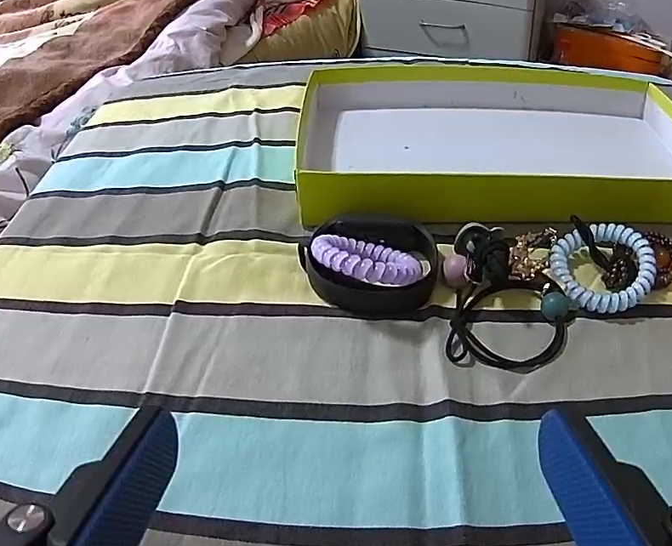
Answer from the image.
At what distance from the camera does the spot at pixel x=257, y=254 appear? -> Maybe 10.5in.
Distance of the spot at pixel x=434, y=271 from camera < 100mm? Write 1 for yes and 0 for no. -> 0
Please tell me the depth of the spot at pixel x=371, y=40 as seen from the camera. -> Depth: 44.1in.
